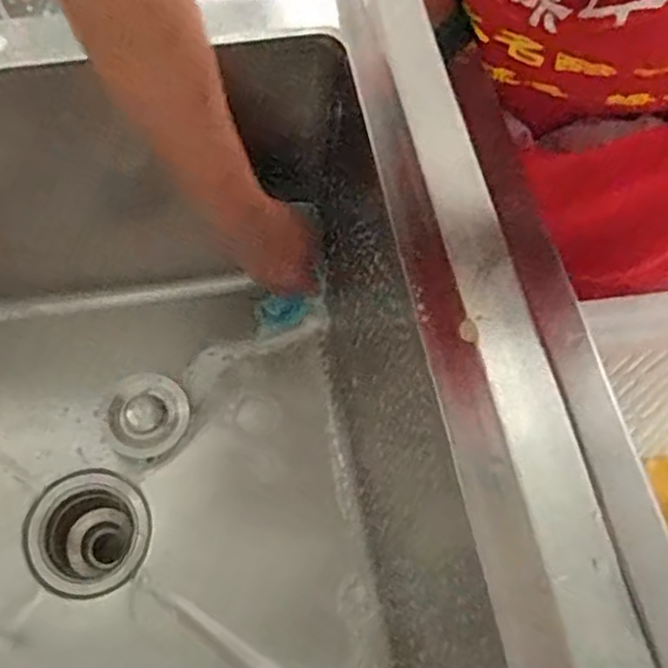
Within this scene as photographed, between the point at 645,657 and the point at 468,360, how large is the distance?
147mm

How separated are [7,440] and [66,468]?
2.65 inches

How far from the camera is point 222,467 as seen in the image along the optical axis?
23.19 inches

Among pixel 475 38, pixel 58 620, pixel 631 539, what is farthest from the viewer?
pixel 58 620

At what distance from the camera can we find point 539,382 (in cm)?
32.3

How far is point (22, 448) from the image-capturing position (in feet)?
1.909

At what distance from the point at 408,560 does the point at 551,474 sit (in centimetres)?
16.7

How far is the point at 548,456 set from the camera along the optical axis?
30.7 cm

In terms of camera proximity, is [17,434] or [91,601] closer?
[91,601]

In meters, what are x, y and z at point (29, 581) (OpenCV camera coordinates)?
(-0.270, 0.219, 0.520)

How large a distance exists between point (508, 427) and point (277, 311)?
372mm

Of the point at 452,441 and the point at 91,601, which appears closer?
the point at 452,441

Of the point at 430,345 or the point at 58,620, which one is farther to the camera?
the point at 58,620

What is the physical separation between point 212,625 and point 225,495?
0.380 ft

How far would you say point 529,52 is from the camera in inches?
16.81

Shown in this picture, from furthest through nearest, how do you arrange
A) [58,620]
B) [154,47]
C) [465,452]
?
1. [58,620]
2. [154,47]
3. [465,452]

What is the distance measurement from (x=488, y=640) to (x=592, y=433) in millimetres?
105

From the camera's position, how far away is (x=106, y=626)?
506 mm

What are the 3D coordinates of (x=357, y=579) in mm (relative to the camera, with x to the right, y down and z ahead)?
(18, 207, 530)

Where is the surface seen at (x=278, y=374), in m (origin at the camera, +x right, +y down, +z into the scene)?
(-0.056, 0.041, 0.626)

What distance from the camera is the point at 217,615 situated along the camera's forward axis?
528 mm

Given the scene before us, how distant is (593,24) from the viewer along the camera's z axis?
0.351 m

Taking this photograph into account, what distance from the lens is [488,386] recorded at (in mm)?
329
